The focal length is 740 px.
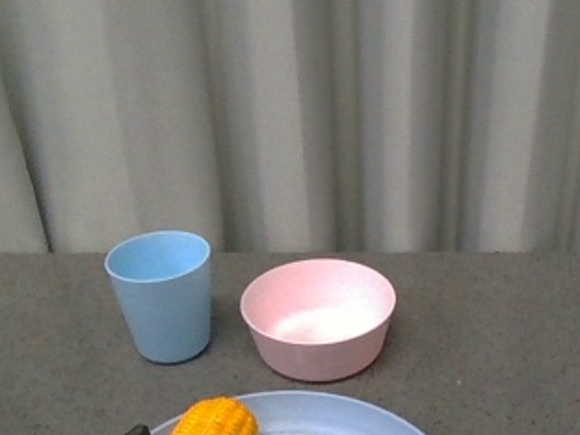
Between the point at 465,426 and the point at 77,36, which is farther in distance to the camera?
the point at 77,36

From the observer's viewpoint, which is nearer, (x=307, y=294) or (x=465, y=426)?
(x=465, y=426)

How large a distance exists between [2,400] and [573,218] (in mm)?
537

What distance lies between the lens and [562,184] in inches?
27.78

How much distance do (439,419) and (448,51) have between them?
338mm

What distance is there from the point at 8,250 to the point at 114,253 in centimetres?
25.1

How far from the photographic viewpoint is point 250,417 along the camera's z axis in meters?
0.457

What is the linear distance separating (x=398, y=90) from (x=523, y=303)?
0.220m

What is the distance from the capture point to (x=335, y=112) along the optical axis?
0.705m

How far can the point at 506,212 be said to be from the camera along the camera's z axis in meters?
0.703

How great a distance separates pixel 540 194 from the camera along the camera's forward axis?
0.694 meters

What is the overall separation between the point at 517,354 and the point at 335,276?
163 millimetres

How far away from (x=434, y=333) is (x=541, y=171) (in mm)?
205

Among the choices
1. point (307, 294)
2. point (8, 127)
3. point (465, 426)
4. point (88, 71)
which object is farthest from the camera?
point (8, 127)

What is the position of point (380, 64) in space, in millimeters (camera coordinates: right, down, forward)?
(82, -136, 669)

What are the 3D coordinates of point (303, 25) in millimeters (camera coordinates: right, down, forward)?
(14, -163, 650)

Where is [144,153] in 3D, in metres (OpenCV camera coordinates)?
(-0.130, -0.057, 0.700)

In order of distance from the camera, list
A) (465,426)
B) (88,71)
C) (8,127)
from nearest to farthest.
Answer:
(465,426)
(88,71)
(8,127)

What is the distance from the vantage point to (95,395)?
21.89 inches

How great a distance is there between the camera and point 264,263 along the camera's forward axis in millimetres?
725

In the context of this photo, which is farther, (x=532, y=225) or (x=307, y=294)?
(x=532, y=225)

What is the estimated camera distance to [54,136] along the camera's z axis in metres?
0.721

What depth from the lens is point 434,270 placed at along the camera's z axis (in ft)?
2.253
